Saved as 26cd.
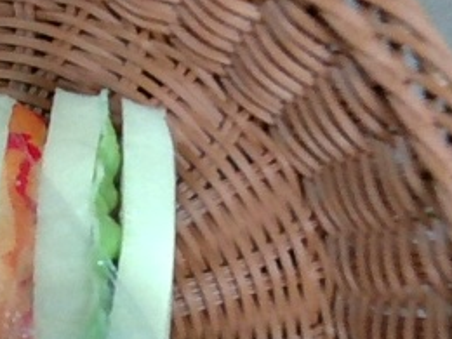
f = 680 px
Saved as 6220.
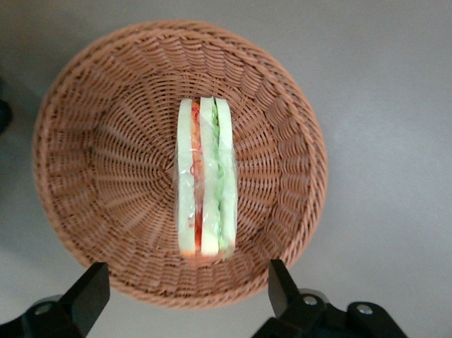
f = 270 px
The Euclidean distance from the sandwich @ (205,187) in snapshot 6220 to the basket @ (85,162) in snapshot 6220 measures 0.16 meters.
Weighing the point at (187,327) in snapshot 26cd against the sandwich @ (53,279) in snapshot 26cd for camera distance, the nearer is the sandwich @ (53,279) in snapshot 26cd.
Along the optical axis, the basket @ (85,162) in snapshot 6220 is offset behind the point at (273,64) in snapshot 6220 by 0.07 meters.
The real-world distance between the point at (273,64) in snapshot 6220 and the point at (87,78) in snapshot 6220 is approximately 0.18 meters.
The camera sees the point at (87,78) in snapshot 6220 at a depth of 0.26 meters.
